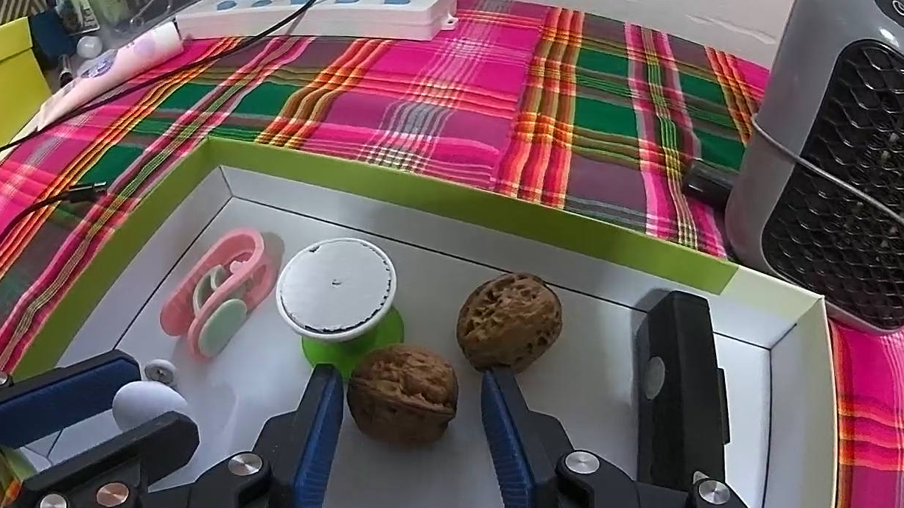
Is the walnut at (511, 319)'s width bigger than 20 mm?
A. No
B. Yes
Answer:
B
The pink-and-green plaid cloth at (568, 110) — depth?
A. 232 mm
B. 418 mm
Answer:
A
